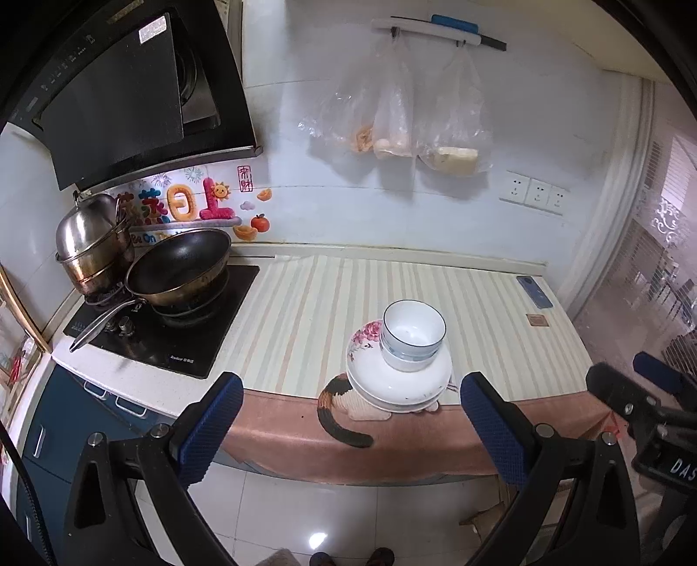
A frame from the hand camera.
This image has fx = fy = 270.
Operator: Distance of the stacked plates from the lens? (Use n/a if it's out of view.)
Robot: Approximately 456 mm.
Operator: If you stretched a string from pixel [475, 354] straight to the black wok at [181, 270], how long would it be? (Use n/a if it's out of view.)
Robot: Approximately 791 mm.
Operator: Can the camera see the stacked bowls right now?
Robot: Yes.
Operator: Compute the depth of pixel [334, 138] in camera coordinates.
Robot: Approximately 515 mm.
